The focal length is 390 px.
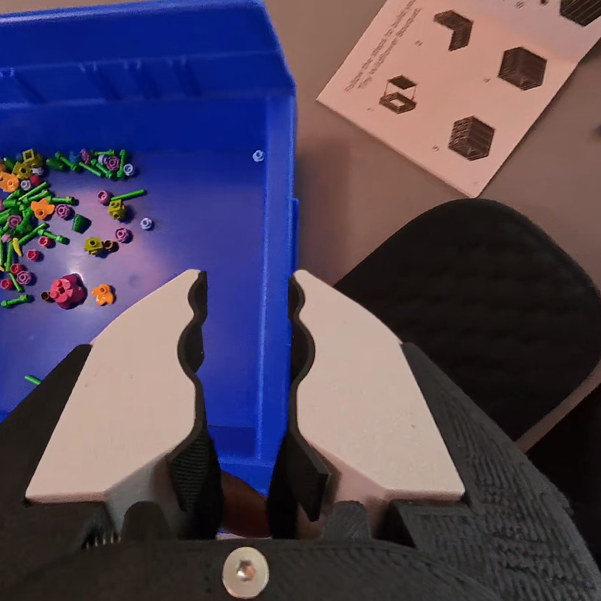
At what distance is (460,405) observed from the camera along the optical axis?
8.2 cm

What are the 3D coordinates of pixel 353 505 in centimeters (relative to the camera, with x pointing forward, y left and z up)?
(6.1, -0.7, -3.2)

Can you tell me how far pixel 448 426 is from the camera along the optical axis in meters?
0.077

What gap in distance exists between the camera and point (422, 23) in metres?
0.265

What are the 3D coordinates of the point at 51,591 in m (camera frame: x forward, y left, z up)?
(0.043, 0.031, -0.036)

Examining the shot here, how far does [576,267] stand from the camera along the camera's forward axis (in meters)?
0.239

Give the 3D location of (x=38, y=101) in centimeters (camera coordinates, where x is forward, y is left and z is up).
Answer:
(20.7, 15.3, 11.5)

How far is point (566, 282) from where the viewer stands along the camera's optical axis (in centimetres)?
23.6

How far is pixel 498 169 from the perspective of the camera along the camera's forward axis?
10.25 inches

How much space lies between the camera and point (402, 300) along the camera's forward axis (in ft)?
0.767

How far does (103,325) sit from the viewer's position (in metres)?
0.246

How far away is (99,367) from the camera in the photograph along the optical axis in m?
0.081
